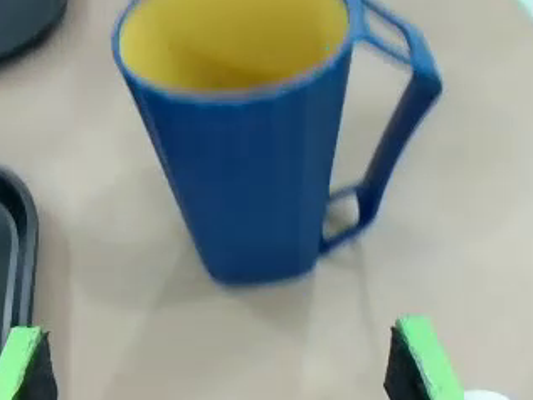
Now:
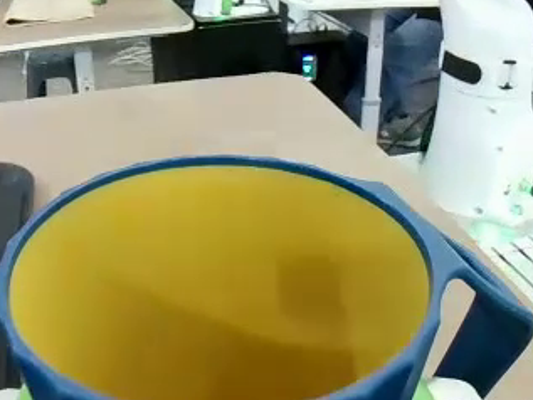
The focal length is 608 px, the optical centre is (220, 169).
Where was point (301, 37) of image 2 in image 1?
out of view
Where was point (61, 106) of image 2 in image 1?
out of view
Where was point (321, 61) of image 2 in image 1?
out of view
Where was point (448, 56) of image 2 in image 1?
out of view
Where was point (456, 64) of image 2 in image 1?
out of view
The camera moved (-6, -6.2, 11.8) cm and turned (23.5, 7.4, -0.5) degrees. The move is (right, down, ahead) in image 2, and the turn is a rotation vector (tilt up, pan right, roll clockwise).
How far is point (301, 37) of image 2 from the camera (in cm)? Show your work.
In image 1: out of view, so can't triangulate
Depth by eye ≈ 261.7 cm
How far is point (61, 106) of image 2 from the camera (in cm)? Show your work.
In image 1: out of view, so can't triangulate
Depth by eye ≈ 70.0 cm
